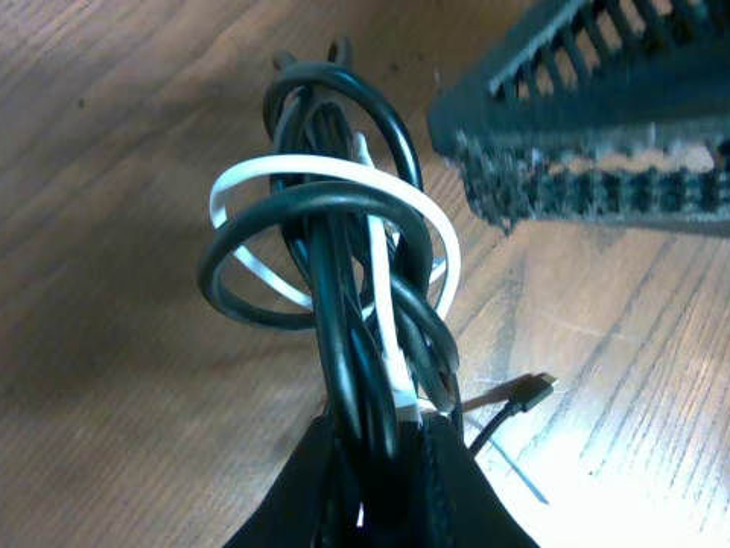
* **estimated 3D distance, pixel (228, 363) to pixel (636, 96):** 7.9 inches
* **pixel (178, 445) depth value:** 8.9 inches
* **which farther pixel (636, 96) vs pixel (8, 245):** pixel (8, 245)
